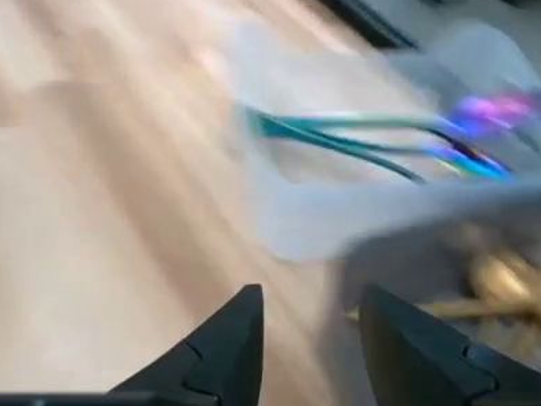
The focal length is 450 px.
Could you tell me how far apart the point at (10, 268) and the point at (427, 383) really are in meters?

0.258 m

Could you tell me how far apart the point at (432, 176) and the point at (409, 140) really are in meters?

0.034 m

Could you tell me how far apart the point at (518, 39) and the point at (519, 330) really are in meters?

2.165 m

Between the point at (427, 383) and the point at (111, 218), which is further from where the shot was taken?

the point at (111, 218)

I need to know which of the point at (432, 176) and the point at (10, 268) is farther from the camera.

the point at (432, 176)

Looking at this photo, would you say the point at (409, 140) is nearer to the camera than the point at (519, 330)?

no

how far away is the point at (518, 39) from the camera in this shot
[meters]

2.027 m

